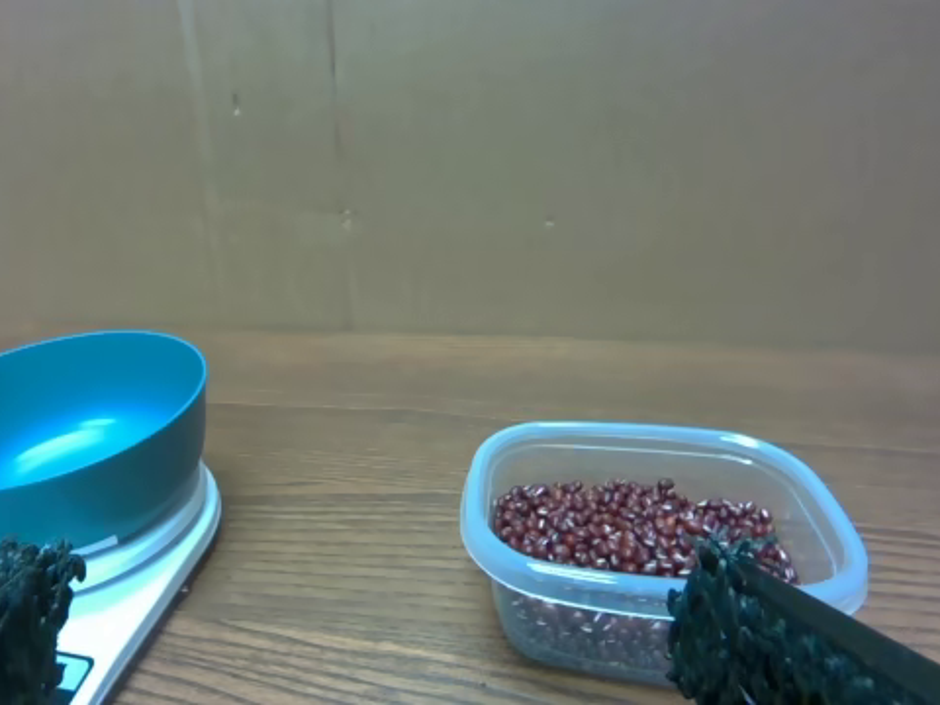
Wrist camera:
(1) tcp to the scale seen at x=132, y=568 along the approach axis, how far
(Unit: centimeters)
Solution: 17.5cm.
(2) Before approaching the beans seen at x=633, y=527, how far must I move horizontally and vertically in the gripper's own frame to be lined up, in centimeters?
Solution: Right 11.8cm, down 12.9cm.
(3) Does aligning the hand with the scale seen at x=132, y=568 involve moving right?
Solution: No.
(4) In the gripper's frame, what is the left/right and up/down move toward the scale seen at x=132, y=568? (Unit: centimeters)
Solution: Left 12.8cm, down 16.6cm.
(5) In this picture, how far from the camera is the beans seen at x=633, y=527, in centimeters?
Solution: 29.8cm.
